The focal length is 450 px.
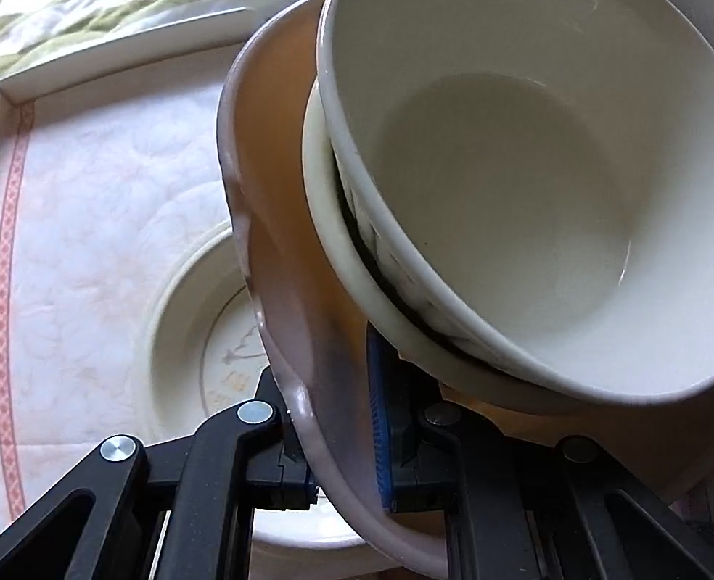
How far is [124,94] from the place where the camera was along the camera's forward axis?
32.2 centimetres

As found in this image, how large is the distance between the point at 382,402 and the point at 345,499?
21 mm

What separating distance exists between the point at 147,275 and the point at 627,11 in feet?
0.988

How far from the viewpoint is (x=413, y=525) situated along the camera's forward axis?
3.19 inches

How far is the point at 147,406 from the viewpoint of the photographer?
22.1 centimetres

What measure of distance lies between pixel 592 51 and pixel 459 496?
0.125 metres

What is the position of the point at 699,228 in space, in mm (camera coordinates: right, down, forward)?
(97, -13, 99)

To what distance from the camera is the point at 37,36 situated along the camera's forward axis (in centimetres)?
59.8

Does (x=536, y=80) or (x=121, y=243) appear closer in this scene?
(x=536, y=80)

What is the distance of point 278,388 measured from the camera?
87 millimetres

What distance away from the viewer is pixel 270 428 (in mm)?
82

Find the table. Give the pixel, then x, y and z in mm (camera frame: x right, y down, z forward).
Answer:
[96, 205], at (-198, -57, 295)

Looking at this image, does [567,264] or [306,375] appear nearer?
[306,375]

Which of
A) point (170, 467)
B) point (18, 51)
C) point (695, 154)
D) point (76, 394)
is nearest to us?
point (170, 467)

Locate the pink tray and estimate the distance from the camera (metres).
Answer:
(289, 349), 0.086 metres

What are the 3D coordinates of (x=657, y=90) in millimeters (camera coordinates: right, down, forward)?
(92, -56, 103)

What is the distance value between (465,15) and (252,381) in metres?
0.215

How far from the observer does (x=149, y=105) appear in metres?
0.321

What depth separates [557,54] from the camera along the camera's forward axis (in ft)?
0.370
